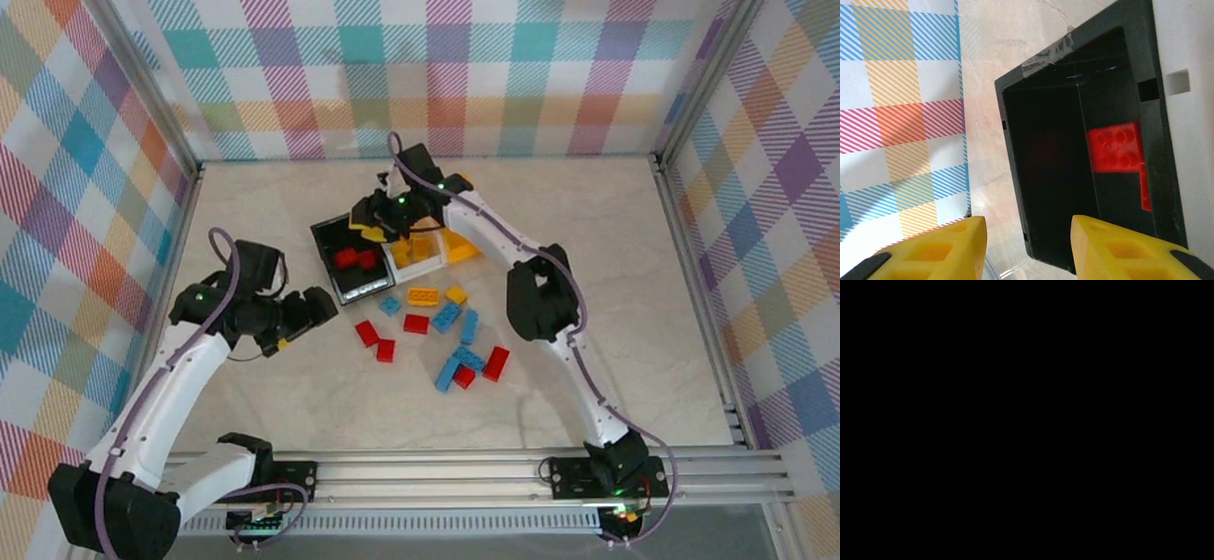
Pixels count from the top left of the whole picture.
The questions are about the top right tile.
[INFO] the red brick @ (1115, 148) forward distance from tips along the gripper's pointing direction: 75 mm
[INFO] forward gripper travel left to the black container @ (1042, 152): 95 mm
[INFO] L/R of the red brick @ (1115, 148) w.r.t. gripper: right
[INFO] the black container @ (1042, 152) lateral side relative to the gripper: right
